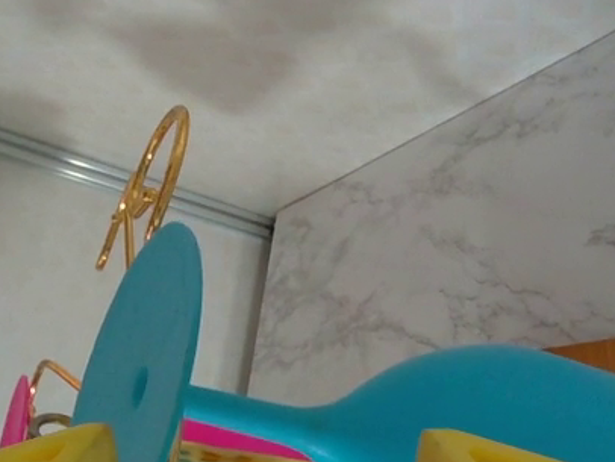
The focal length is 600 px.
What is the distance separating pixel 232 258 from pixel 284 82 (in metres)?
0.45

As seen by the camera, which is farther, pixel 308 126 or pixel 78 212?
pixel 78 212

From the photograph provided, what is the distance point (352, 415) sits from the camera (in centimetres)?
15.3

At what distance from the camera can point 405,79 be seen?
0.57 meters

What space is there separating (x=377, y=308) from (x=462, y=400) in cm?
50.0

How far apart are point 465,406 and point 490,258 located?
393 mm

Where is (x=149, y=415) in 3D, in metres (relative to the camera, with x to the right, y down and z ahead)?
(-0.032, 0.037, 0.118)

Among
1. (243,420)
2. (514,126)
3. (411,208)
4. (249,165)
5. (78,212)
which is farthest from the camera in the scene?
(78,212)

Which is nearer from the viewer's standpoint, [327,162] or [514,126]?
[514,126]

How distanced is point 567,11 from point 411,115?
198mm

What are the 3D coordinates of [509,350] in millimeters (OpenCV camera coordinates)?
(58, 34, 175)

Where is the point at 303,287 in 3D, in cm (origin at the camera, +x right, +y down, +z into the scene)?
(-0.6, 7.5, 81.0)

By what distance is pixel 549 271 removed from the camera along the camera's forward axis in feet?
1.54

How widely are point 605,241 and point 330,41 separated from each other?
0.904 feet

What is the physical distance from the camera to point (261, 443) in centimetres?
33.3

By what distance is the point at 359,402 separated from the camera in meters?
0.16

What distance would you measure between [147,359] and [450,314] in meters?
0.45

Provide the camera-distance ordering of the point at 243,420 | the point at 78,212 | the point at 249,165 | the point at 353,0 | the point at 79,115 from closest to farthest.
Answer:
1. the point at 243,420
2. the point at 353,0
3. the point at 79,115
4. the point at 249,165
5. the point at 78,212

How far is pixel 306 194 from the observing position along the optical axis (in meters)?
0.88

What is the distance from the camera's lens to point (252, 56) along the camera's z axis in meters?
0.56

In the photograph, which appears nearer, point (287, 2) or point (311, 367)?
point (287, 2)

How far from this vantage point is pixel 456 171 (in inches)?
23.70

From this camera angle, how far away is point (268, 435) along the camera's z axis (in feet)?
0.47
